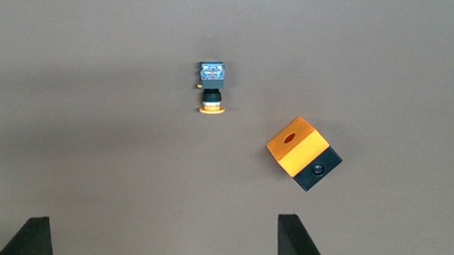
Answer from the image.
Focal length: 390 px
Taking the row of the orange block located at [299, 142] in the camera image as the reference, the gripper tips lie below it.
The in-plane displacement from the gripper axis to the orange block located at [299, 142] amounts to 0.170 metres to the right and 0.071 metres down.
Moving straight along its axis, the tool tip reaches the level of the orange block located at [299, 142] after 0.377 metres.
